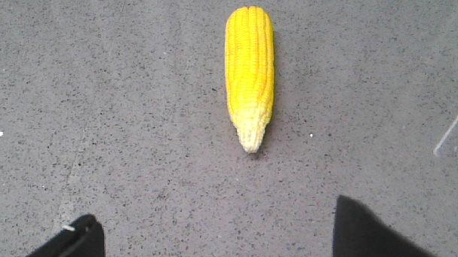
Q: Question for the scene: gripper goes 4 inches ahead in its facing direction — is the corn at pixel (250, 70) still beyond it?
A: Yes.
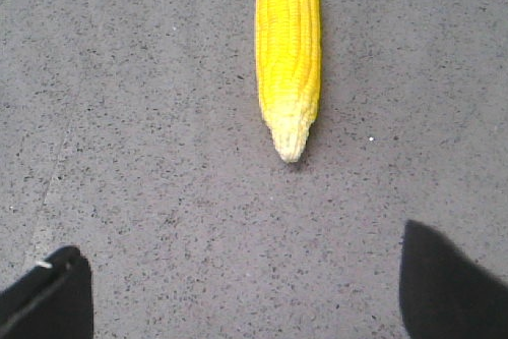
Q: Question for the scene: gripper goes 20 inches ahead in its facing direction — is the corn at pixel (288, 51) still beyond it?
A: No.
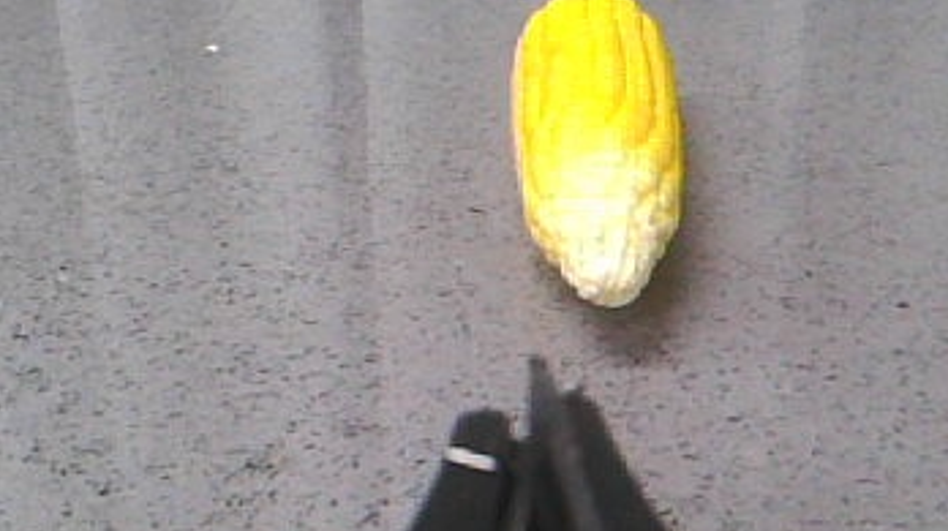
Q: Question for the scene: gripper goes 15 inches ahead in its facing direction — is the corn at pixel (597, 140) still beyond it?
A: No.
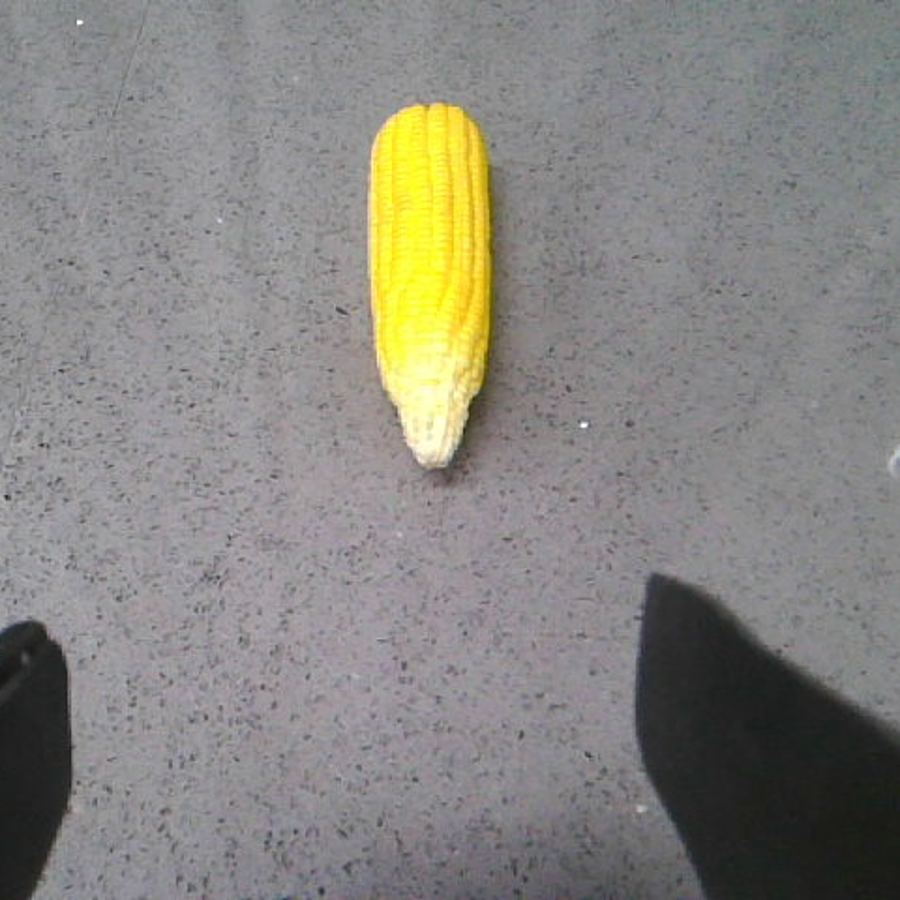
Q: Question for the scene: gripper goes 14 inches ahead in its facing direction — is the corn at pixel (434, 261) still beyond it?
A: No.
